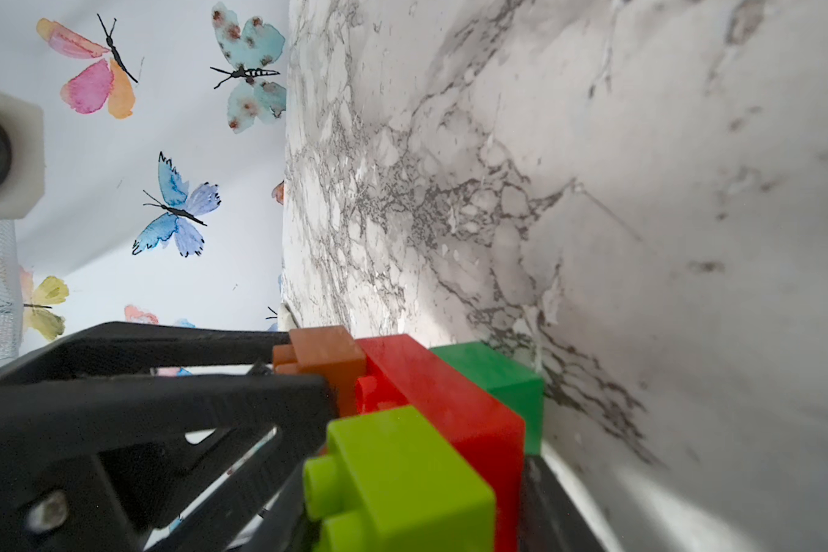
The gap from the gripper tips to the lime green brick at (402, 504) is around 0.04 m.
